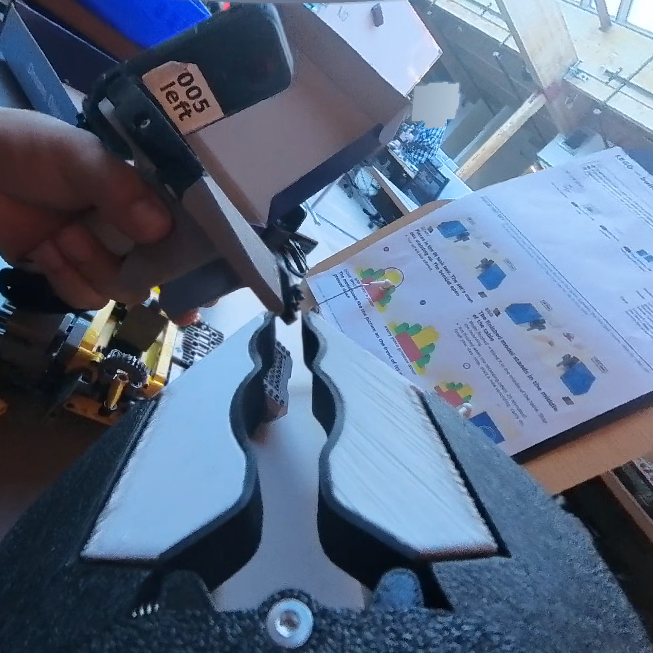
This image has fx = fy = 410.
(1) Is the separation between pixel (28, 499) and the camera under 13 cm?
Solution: Nope
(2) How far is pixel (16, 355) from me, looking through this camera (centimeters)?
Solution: 22.9
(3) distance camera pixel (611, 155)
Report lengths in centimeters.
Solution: 56.3
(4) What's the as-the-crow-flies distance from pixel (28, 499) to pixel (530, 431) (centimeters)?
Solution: 39.0
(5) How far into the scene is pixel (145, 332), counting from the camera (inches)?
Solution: 10.8
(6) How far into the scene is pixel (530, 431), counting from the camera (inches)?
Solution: 15.1
